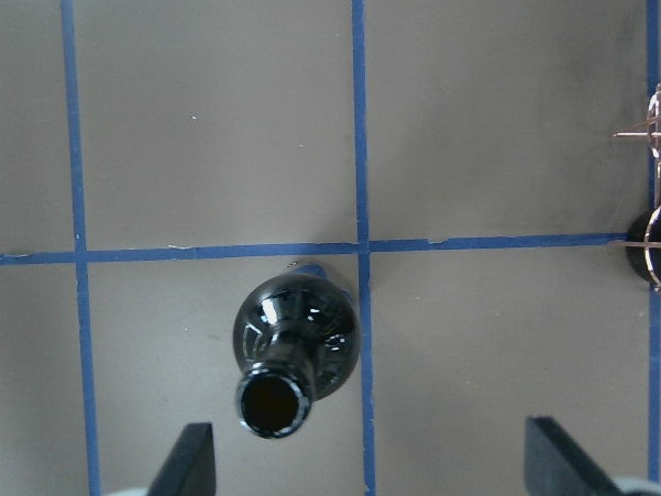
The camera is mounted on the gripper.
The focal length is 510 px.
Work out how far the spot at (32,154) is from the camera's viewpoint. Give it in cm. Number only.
43
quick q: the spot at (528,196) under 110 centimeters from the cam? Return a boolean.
true
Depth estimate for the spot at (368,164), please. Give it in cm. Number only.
43
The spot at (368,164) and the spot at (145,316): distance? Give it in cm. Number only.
23
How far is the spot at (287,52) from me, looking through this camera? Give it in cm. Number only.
42
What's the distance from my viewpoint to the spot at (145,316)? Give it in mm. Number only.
439
